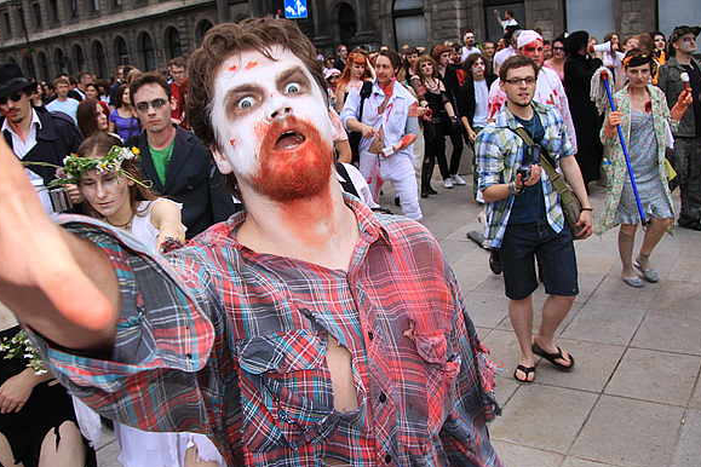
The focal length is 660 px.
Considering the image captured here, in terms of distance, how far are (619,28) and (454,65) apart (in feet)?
46.2

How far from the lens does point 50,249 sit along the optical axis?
95cm

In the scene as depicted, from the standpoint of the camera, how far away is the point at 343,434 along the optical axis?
1.64m

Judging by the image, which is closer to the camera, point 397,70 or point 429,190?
point 397,70

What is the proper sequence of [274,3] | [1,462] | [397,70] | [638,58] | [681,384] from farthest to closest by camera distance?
[274,3] > [397,70] > [638,58] > [681,384] > [1,462]

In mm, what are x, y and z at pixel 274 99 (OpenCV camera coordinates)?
(-206, -360, 1761)

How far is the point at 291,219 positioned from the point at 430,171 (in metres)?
8.00

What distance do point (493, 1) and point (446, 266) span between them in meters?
24.7

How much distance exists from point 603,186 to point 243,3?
27.1 meters

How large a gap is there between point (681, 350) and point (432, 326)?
3386 millimetres

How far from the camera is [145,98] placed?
4337mm

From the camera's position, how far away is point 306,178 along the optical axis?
169 centimetres

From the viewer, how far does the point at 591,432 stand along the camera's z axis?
3.76 metres

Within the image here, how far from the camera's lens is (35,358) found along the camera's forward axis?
2768 mm

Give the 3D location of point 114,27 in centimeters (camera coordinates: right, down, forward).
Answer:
(-1460, -1277, 3998)

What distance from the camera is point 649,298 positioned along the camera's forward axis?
5.41 metres

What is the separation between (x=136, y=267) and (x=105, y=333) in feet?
0.52

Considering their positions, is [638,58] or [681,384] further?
[638,58]

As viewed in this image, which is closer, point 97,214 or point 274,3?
point 97,214

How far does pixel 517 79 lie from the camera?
13.7 feet

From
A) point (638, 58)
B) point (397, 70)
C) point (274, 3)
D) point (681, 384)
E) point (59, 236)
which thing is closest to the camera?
point (59, 236)

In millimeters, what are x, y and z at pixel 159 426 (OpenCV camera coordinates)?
(-399, 402, 1384)

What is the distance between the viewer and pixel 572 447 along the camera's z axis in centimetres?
365
